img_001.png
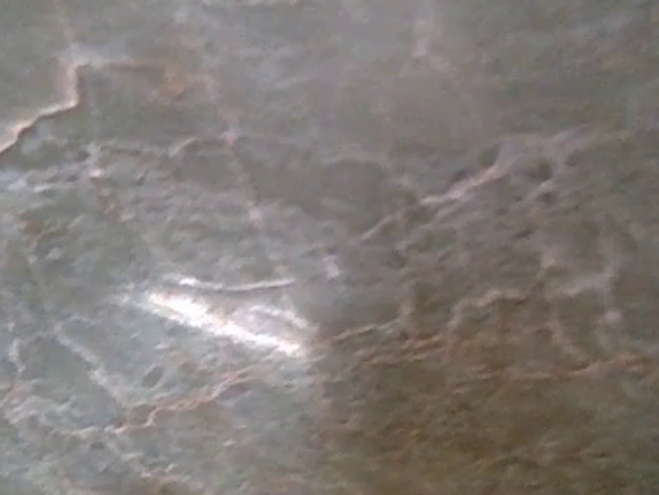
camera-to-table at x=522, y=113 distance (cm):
6.9
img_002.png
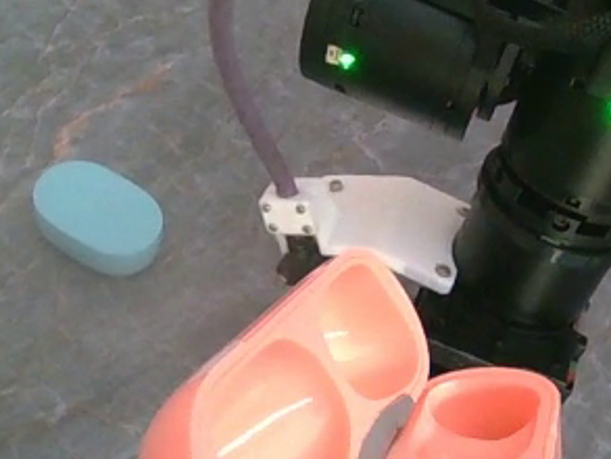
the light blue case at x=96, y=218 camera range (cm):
38.3
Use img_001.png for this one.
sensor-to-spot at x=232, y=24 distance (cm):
7.5
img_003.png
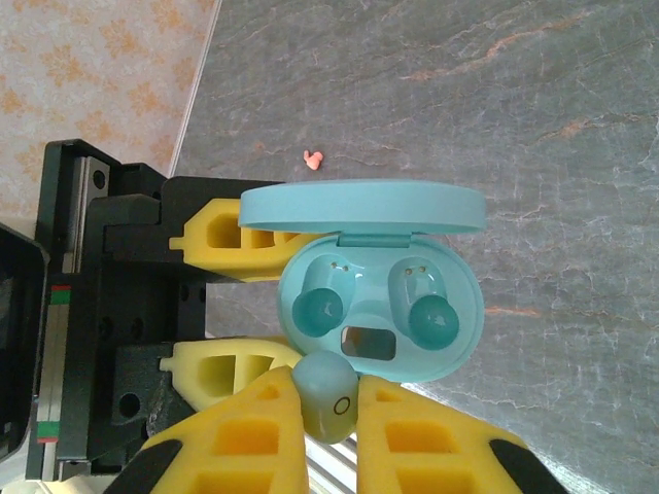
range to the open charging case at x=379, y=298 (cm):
11.2
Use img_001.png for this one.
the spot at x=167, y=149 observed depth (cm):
8.2
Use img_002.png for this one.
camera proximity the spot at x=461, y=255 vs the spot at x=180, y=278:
spot at x=461, y=255
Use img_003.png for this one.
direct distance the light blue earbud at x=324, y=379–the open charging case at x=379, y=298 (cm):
3.6
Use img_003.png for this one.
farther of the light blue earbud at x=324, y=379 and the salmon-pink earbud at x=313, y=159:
salmon-pink earbud
